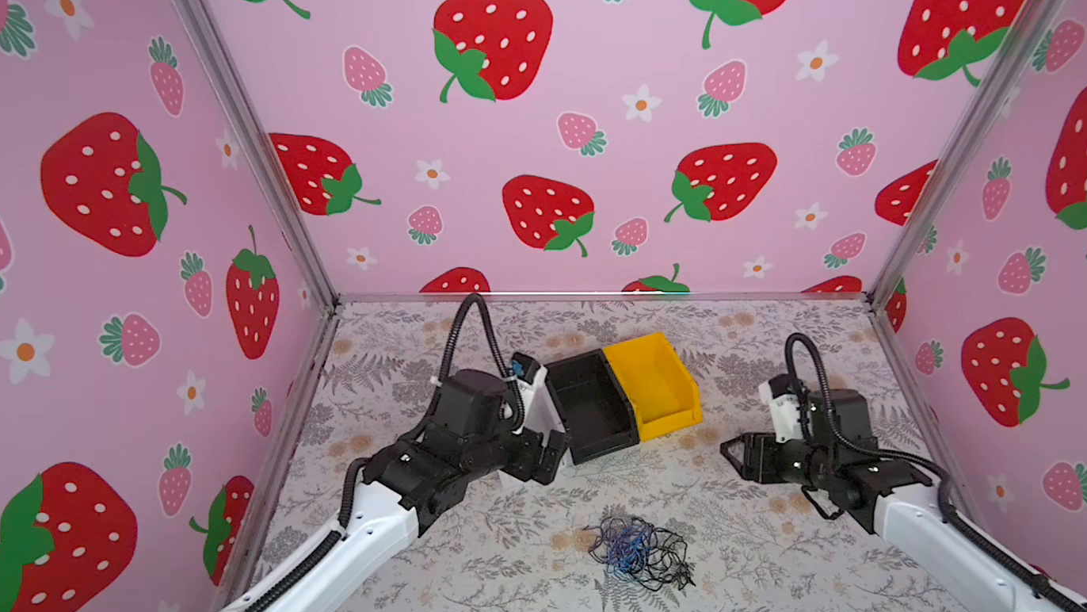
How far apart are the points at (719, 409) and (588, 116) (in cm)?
56.4
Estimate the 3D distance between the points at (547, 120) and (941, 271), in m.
0.770
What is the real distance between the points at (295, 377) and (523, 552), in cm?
60.2
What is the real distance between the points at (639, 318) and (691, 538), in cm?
47.4
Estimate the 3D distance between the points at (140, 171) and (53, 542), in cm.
44.8
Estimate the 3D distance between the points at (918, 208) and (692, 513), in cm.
72.4
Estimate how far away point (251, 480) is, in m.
0.998
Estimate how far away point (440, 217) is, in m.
1.128
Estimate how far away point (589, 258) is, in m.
1.204
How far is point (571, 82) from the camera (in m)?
0.934
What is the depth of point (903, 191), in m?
1.085
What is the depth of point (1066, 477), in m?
0.794
